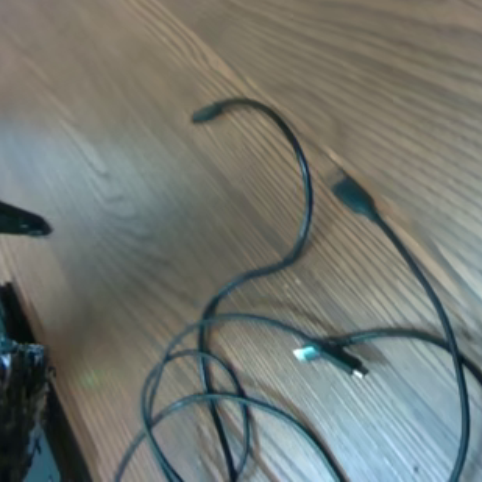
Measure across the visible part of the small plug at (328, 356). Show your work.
Actual size ≈ 4.4 cm
Opposite edges: (299, 348), (364, 367)
Size in pixels = √((364 - 299)² + (367 - 348)²) = 68 px
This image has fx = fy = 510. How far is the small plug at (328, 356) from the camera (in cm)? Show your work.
Distance from the camera = focal length × actual size / size in pixels = 510 × 4.4 / 68 = 33.0 cm
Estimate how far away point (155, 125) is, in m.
0.469
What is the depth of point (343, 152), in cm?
34.2
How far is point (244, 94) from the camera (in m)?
0.405
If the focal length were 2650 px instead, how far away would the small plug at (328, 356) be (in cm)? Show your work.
Distance from the camera = focal length × actual size / size in pixels = 2650 × 4.4 / 68 = 171.5 cm
